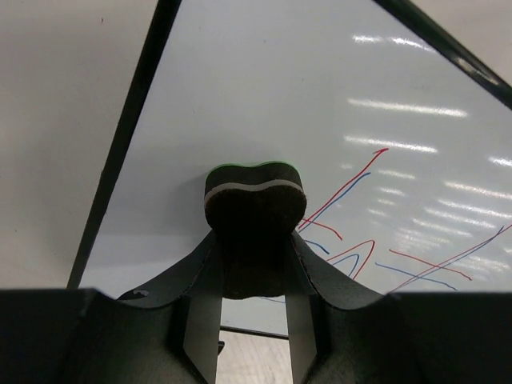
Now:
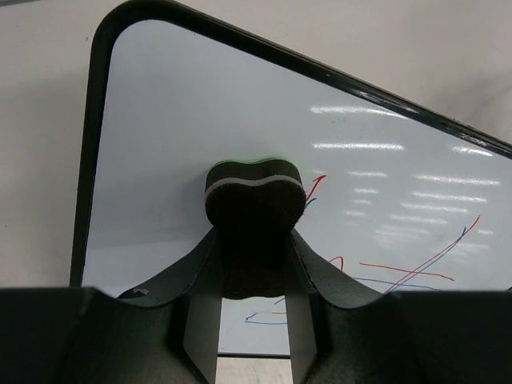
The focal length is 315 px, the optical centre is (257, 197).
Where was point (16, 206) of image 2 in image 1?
[25, 210]
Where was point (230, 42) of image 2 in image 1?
moved
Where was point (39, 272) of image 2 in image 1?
[52, 280]
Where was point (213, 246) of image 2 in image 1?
on the gripper
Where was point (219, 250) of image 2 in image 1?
on the gripper
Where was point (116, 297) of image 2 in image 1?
on the gripper
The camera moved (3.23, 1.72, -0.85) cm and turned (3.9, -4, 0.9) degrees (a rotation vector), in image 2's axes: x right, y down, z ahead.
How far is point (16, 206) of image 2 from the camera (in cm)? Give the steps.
Match in image 1: (25, 210)
Lens distortion: small
Without the rotation = (25, 210) rotated by (-3.9, 4, -0.9) degrees = (57, 234)
Disparity in x = 57 - 16 = 41 px
Pixels from centre = 57 - 257 = -200 px
Depth = (focal length · move right - pixels from centre · move ahead) / disparity = (315 · 3.23 - (-200) · (-0.85)) / 41 = (1017.45 - 170) / 41 = 847.45 / 41 = 20.7 cm
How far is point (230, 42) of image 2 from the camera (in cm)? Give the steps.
Match in image 1: it moved, so can't triangulate
Estimated depth ≈ 10.5 cm
